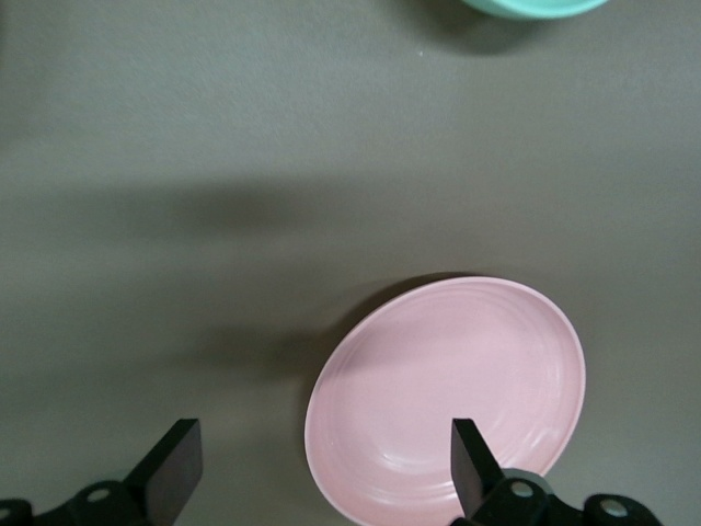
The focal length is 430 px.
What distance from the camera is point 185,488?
0.448 ft

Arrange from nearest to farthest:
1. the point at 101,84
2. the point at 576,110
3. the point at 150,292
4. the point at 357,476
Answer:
the point at 101,84 < the point at 150,292 < the point at 576,110 < the point at 357,476

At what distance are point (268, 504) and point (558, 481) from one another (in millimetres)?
240

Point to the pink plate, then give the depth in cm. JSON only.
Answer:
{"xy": [445, 400], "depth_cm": 30.2}

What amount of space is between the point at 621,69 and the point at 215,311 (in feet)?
0.958

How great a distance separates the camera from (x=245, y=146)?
0.228 meters

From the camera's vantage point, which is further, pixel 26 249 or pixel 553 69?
pixel 553 69

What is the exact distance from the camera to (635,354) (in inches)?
13.21

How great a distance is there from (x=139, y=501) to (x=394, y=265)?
18.8 centimetres

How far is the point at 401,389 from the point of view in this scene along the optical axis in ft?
0.955

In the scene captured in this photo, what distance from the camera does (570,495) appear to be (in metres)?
0.364

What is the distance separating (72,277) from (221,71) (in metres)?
0.135

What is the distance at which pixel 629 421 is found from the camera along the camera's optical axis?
0.355m

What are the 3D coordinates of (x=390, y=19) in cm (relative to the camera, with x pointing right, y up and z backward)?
(2.0, 13.3, -22.6)

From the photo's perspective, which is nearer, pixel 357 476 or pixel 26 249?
pixel 26 249

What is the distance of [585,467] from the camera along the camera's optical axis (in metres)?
0.359

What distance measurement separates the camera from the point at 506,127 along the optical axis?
0.258 metres

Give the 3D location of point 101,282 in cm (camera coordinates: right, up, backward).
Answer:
(-13.8, -0.8, -23.0)
